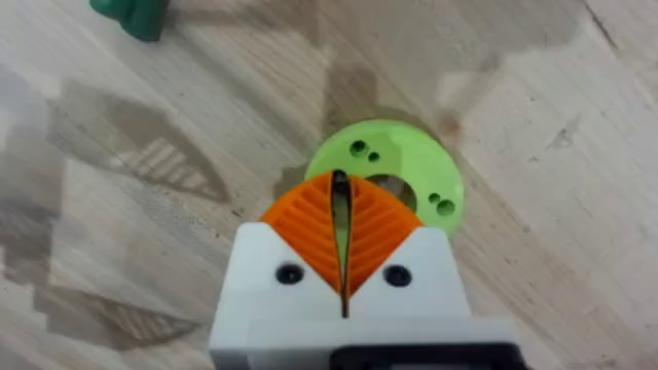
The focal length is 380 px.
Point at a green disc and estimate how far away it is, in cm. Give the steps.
Location: (380, 147)
Opposite edges: (328, 139), (463, 193)
Size in the image = sqrt((463 - 328)**2 + (193 - 139)**2) = 145 px
Physical size ~ 7.7 cm
Distance = focal length * physical size / size in the image = 380 * 7.7 / 145 = 20.2 cm
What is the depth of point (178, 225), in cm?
23.5
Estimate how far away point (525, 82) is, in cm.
20.1
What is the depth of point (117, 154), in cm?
21.9
